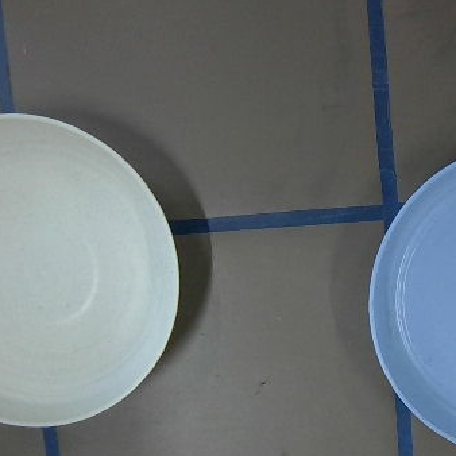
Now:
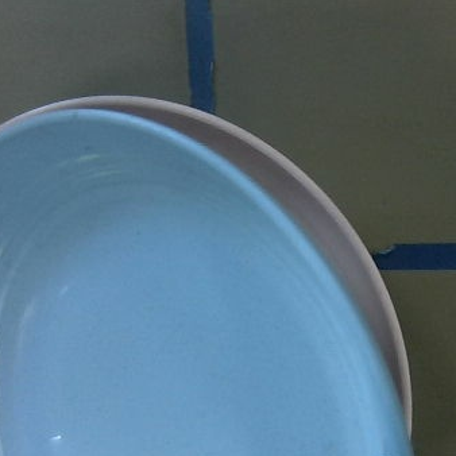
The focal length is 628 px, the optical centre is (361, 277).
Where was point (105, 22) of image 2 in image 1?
out of view
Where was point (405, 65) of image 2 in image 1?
[121, 123]
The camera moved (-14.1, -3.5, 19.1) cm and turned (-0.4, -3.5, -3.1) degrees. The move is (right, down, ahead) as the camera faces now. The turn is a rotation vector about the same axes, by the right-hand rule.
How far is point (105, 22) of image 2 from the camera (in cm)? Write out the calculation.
Same point in image 1: out of view, so can't triangulate
Depth by eye: about 23.5 cm
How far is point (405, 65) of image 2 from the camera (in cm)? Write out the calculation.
Same point in image 1: (121, 123)
Lens distortion: small
Without the rotation = (121, 123) rotated by (0.4, 3.5, 3.1) degrees = (172, 110)
Shift in x = 172 - 405 = -233 px
Pixels from centre = 172 - 361 = -189 px
Depth = (focal length * move right - pixels from centre * move ahead) / shift = (628 * (-14.1) - (-189) * 19.1) / (-233) = (-8854.8 - (-3609.9)) / (-233) = -5244.9 / (-233) = 22.5 cm
